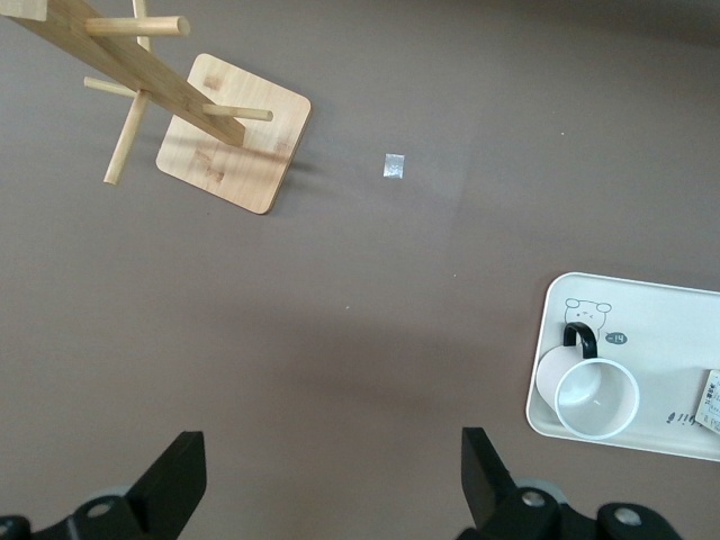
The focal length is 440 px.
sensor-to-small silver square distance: 55.7 centimeters.
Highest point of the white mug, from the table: 8.1 centimeters.
